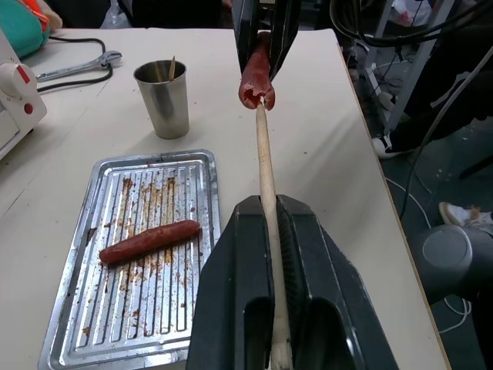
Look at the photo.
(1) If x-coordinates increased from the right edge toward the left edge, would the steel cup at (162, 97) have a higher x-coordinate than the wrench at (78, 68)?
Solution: no
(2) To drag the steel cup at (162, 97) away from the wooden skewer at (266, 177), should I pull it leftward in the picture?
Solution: yes
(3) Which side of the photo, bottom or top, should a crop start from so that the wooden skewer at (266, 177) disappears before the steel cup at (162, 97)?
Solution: bottom
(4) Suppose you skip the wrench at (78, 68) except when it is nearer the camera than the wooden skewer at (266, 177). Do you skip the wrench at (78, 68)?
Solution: yes
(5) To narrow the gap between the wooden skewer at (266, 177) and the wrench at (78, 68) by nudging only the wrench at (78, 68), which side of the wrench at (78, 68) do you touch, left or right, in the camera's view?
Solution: left
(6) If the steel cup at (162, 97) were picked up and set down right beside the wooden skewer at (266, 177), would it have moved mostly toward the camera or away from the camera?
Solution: toward the camera
